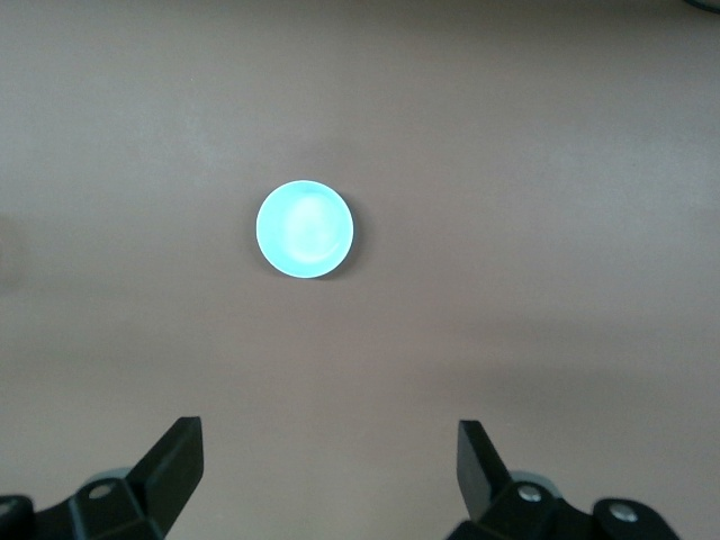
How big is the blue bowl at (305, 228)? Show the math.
Actual span ≈ 12.3 cm
Opposite edges: (270, 194), (339, 263)
Span in pixels = sqrt((339 - 270)^2 + (263 - 194)^2) = 98 px
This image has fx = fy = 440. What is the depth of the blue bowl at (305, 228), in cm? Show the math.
Distance from the camera = focal length * actual span / span in pixels = 440 * 12.3 / 98 = 55.2 cm
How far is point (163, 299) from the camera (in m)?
0.599
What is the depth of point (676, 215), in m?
0.567
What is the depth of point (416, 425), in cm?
61.5
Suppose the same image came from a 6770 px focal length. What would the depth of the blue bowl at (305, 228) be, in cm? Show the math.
Distance from the camera = focal length * actual span / span in pixels = 6770 * 12.3 / 98 = 849.7 cm
